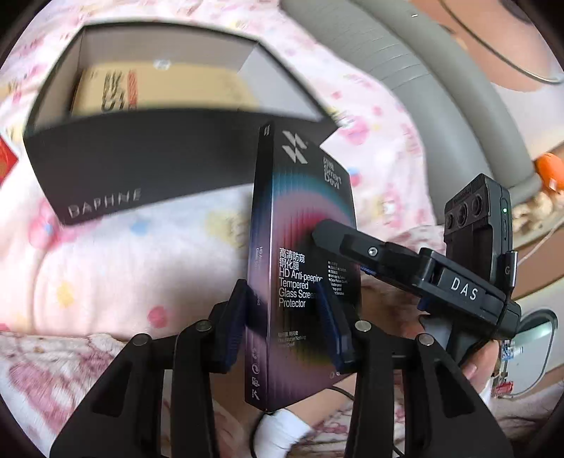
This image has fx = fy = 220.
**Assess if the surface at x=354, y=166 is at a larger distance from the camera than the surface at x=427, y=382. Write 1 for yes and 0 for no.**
1

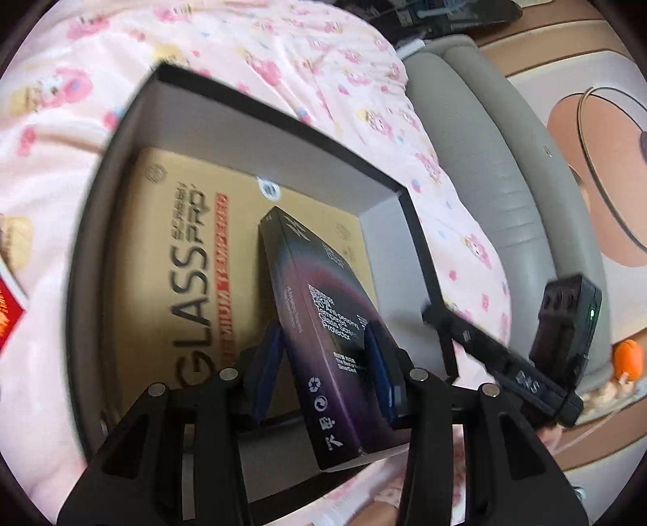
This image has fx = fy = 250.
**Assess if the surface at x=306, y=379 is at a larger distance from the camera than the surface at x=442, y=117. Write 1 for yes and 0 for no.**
0

